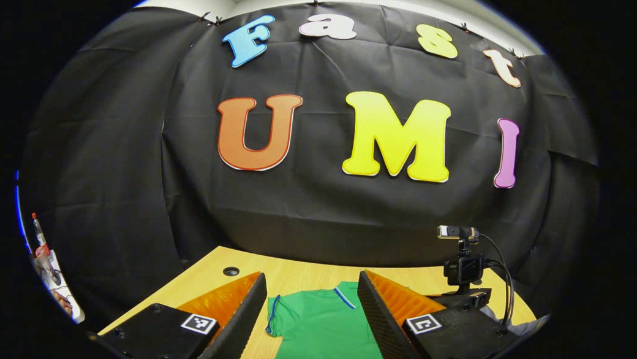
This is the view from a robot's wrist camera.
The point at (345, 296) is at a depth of 16 inches.
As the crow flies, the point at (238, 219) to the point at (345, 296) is 18 inches.
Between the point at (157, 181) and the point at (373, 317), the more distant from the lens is the point at (157, 181).
